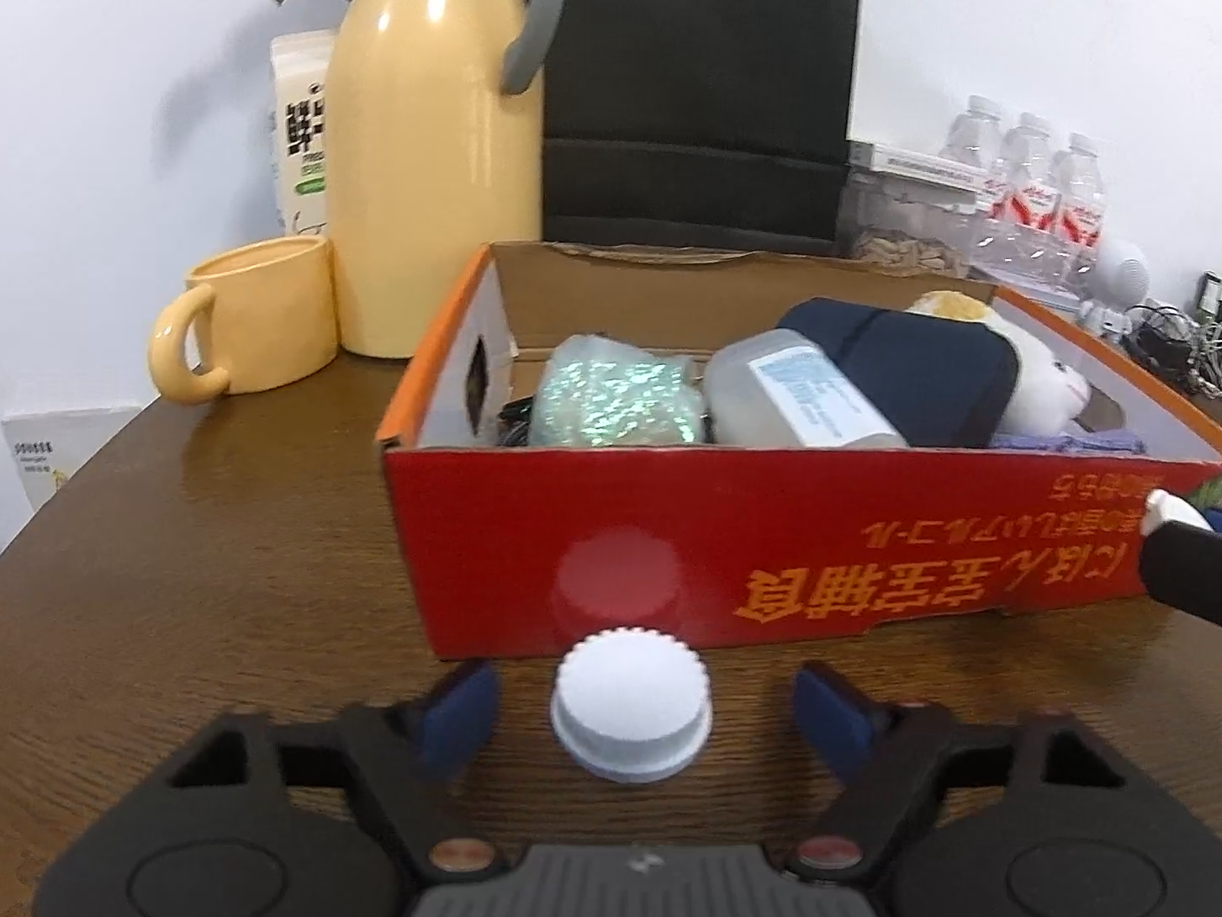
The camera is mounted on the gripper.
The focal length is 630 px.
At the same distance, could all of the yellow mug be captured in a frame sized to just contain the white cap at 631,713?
no
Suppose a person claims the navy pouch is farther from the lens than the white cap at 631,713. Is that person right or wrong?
right
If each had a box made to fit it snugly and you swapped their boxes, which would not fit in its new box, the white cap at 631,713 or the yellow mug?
the yellow mug
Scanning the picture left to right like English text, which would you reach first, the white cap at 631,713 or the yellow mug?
the yellow mug
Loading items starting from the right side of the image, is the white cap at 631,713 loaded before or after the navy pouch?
after
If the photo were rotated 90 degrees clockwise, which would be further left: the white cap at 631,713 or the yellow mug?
the white cap
